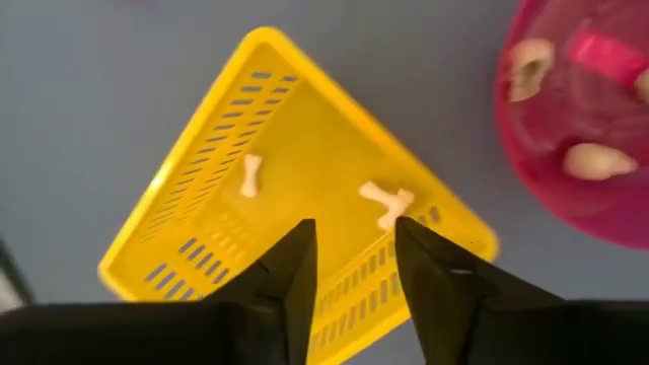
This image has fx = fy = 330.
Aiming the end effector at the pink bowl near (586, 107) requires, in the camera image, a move up.
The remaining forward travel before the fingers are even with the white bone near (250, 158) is 0.077m.
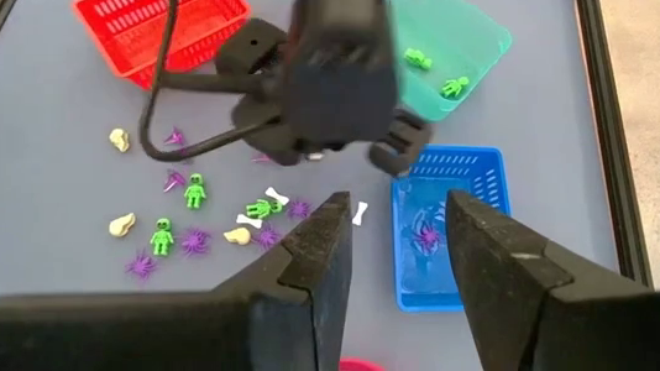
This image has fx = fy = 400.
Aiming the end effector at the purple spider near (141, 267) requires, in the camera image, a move down.
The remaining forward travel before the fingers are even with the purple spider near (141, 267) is 0.217m.
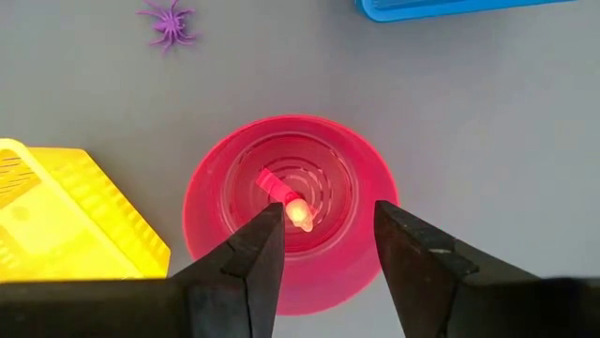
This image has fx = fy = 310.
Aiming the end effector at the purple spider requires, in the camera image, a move up.
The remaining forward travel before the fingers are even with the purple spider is 0.098m.
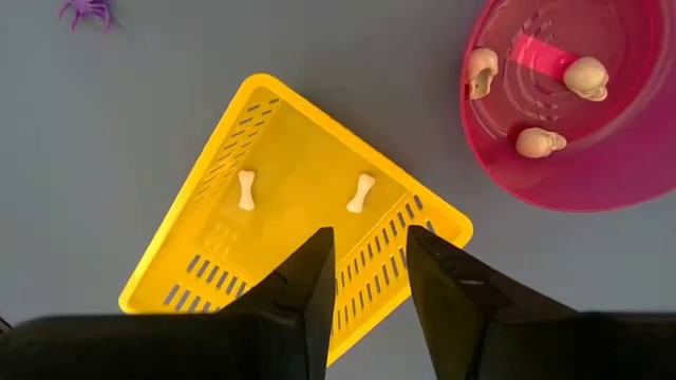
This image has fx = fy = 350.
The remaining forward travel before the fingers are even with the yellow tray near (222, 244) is 0.101m.
